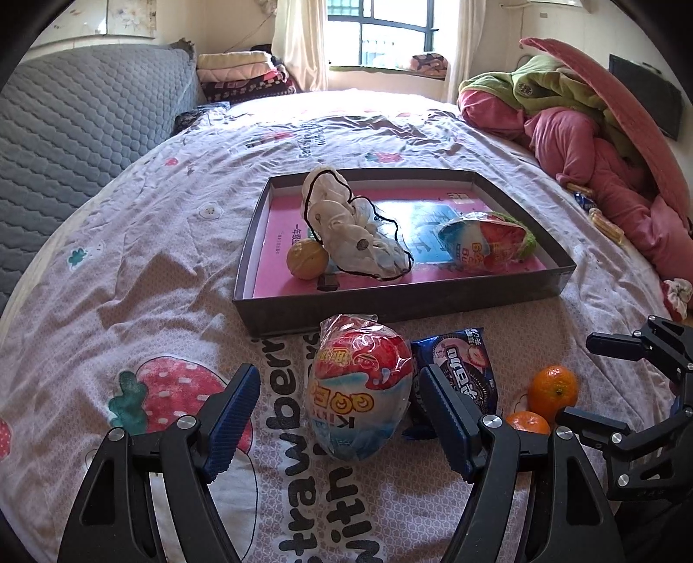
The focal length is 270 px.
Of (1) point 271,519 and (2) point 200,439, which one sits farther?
(1) point 271,519

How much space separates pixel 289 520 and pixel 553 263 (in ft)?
1.029

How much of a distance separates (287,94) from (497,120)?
1.423 metres

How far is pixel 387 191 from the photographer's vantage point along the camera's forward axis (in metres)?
0.337

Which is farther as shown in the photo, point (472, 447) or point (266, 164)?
point (266, 164)

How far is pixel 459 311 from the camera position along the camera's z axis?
0.650ft

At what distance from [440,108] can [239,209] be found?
1.040 metres

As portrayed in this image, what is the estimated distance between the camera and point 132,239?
10.55 inches

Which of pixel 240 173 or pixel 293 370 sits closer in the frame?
pixel 293 370

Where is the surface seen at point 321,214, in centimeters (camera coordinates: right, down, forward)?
(-1.5, -5.9, 18.4)

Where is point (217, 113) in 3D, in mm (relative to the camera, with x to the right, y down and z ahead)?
(-463, -682, 740)

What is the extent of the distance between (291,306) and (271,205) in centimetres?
19.9

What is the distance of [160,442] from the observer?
0.058 meters

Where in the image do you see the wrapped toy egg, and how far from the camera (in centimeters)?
(357,392), 10.9 centimeters

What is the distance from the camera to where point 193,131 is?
609 mm

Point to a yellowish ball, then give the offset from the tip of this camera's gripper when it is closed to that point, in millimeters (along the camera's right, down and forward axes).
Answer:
(306, 260), offset (-27, -63, 75)

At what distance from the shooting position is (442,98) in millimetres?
2218

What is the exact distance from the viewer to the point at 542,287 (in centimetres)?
19.4

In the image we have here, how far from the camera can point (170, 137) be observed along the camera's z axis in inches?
33.61

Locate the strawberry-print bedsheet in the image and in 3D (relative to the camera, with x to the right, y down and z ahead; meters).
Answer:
[130,269], at (-0.235, -0.031, 0.227)
